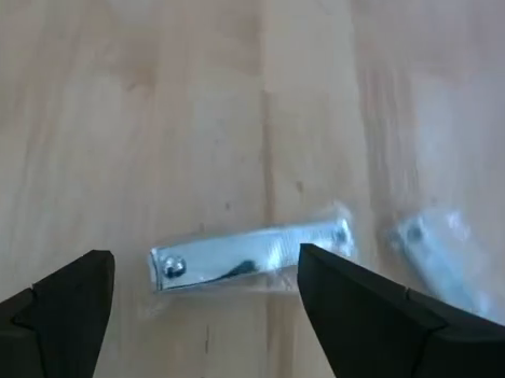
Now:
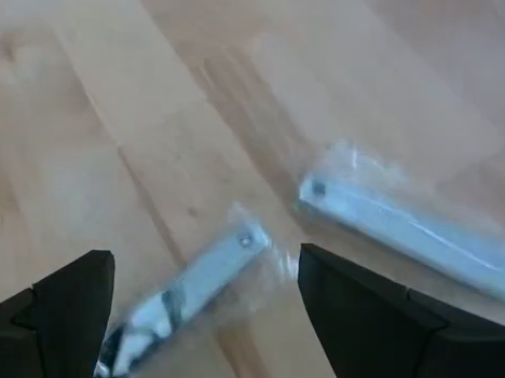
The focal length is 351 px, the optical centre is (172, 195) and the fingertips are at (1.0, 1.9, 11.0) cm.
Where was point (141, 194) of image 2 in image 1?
[265, 147]
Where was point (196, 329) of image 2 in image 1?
[255, 283]
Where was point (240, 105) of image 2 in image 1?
[383, 125]
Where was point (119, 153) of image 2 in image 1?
[263, 98]
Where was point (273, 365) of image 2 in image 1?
[300, 349]
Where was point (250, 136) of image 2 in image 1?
[378, 157]
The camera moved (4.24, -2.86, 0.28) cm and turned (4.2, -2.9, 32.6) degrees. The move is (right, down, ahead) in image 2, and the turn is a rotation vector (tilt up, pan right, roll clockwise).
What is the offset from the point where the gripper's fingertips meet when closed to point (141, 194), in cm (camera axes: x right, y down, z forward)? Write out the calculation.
Match in image 1: (265, 147)
Lens distortion: small
With the camera's turn undone = (265, 147) rotated by (-4.2, 2.9, -32.6) degrees = (248, 124)
Parallax in x = 248 - 141 = 107 px
Pixels from centre = 248 - 172 = 76 px
Depth = (focal length × move right - pixels from centre × move ahead) / parallax = (351 × 4.24 - 76 × 0.28) / 107 = (1488.24 - 21.28) / 107 = 1466.96 / 107 = 13.7 cm
Right of the camera = (x - centre x) × depth / focal length = (141 - 172) × 13.7 / 351 = -1.2 cm
Down from the camera = (y - centre y) × depth / focal length = (194 - 195) × 13.7 / 351 = 0.0 cm
Offset = (right, down, depth) - fingertips = (-1.2, 0.0, 13.7) - (1.0, 1.9, 11.0) = (-2.2, -1.9, 2.7) cm
Between the fingers? no
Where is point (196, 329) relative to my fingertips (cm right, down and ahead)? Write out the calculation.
Match in image 1: (255, 283)
Lens distortion: small
With the camera's turn undone = (255, 283) rotated by (-4.2, 2.9, -32.6) degrees = (317, 245)
Parallax in x = 317 - 196 = 121 px
Pixels from centre = 317 - 172 = 145 px
Depth = (focal length × move right - pixels from centre × move ahead) / parallax = (351 × 4.24 - 145 × 0.28) / 121 = (1488.24 - 40.6) / 121 = 1447.64 / 121 = 12.0 cm
Right of the camera = (x - centre x) × depth / focal length = (196 - 172) × 12.0 / 351 = 0.8 cm
Down from the camera = (y - centre y) × depth / focal length = (329 - 195) × 12.0 / 351 = 4.6 cm
Offset = (right, down, depth) - fingertips = (0.8, 4.6, 12.0) - (1.0, 1.9, 11.0) = (-0.2, 2.7, 1.0) cm
Between the fingers? no
